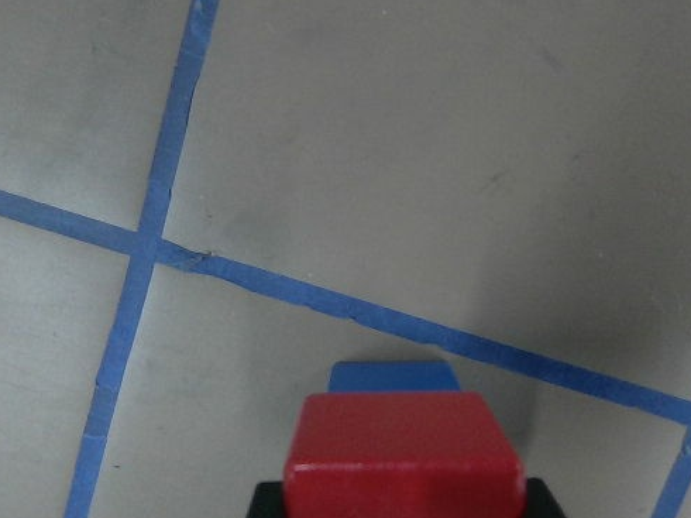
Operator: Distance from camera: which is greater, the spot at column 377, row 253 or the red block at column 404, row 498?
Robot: It would be the spot at column 377, row 253.
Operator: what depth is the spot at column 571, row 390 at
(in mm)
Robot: Looks like 265 mm.
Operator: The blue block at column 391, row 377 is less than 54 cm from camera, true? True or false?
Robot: true
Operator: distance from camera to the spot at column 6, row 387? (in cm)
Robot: It's roughly 27.3 cm from the lens.
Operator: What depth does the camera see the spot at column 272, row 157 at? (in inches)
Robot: 10.1 in from the camera.
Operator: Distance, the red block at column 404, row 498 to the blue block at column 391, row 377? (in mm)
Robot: Around 111 mm, point to point.
